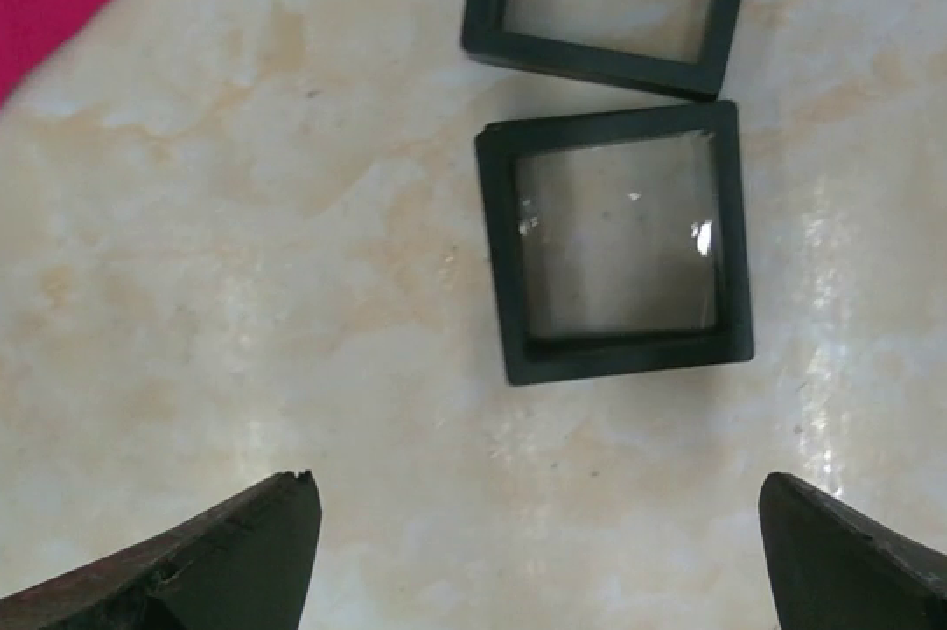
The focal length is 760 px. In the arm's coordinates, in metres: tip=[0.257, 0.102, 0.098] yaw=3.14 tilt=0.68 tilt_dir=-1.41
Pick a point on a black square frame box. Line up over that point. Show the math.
Black square frame box: at (575, 357)
Where the gripper would land: (575, 391)
Offset right in the picture ~ 0.001 m
Offset up in the picture ~ 0.014 m
Picture right, in the arm's axes = (cos(yaw), sin(yaw)) = (cos(3.14), sin(3.14)) = (-1.000, 0.002)
Picture up, in the arm's axes = (-sin(yaw), cos(yaw)) = (-0.002, -1.000)
Move = offset right * picture right + offset up * picture up = 0.001 * (-1.000, 0.002) + 0.014 * (-0.002, -1.000) = (-0.001, -0.014) m
Target = tip + move = (0.257, 0.102) + (-0.001, -0.014) = (0.256, 0.088) m
Length of the move = sqrt((-0.001)**2 + (-0.014)**2) = 0.014 m
Lined up before the move (within 0.02 m)? 0.014 < 0.02, so yes
